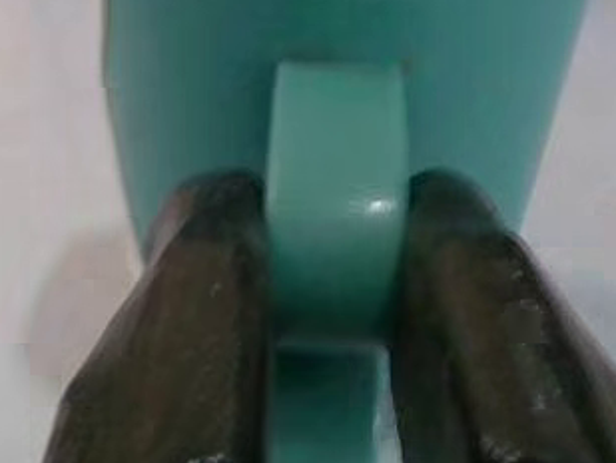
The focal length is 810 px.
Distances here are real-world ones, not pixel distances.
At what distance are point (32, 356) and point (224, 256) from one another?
12.5cm

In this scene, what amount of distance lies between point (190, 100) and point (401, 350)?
0.154 feet

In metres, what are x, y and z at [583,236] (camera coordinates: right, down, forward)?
(0.075, 0.001, 0.224)

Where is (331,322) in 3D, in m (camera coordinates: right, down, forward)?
(0.002, 0.009, 0.085)

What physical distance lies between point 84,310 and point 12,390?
0.027 m

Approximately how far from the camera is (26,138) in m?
0.262

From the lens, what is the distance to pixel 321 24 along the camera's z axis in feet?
0.305

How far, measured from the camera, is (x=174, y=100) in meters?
0.110

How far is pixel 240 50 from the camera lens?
9.8 cm

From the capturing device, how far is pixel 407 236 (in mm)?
81

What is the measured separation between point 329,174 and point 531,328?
0.088 ft

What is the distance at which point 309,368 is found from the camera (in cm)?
9.1

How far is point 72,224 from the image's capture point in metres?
0.225

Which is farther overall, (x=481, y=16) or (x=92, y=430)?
(x=481, y=16)

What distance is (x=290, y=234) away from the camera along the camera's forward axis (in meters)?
0.081

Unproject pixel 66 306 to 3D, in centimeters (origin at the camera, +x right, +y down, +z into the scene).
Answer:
(-5.9, 1.8, 19.8)

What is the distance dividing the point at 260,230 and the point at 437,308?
0.065ft

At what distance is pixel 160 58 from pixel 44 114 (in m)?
0.185

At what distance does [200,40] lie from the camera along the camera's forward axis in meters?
0.100

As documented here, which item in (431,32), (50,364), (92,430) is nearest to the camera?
(92,430)

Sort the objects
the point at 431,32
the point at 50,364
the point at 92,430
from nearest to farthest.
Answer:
the point at 92,430 → the point at 431,32 → the point at 50,364

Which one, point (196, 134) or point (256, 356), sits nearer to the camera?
point (256, 356)
